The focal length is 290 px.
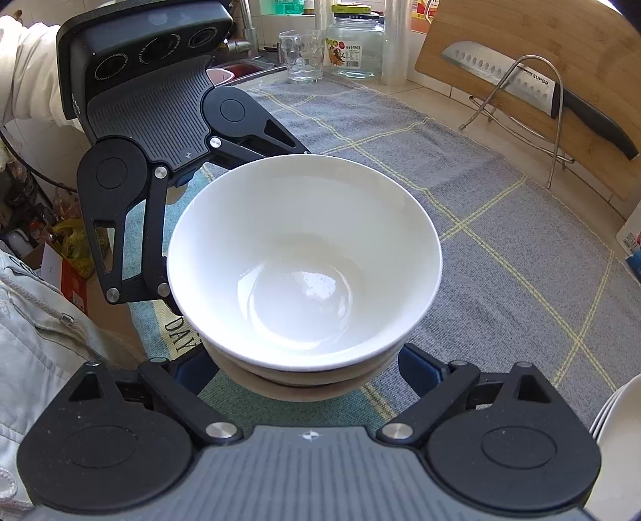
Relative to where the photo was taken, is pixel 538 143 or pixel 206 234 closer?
pixel 206 234

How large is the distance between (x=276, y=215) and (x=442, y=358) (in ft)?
0.44

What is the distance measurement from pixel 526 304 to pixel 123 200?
0.28 meters

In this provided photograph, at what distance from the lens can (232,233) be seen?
13.1cm

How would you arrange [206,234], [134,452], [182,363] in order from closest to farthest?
[134,452] → [182,363] → [206,234]

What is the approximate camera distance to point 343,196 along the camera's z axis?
0.14m

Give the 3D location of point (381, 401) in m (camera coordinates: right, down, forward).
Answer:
(0.043, 0.075, 0.161)

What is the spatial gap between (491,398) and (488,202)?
0.25 m

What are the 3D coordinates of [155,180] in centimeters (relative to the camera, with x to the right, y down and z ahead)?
(-8.1, -4.9, 13.7)

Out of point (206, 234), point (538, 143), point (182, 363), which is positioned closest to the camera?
point (182, 363)

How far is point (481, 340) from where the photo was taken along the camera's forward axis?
0.18m

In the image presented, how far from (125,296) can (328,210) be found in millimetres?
112

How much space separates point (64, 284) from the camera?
43.09 inches

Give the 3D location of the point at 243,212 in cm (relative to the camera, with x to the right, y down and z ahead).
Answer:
(-3.0, -2.8, 13.3)

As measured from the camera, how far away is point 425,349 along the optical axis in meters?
0.18

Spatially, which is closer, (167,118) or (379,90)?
(167,118)

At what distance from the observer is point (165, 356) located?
18.5 centimetres

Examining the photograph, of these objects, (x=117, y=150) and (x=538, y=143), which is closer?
(x=117, y=150)

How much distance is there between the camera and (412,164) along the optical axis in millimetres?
293

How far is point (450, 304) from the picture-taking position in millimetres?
194

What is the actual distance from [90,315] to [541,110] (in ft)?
5.69

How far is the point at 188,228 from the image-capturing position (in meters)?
0.11

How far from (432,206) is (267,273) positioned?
18.3 cm
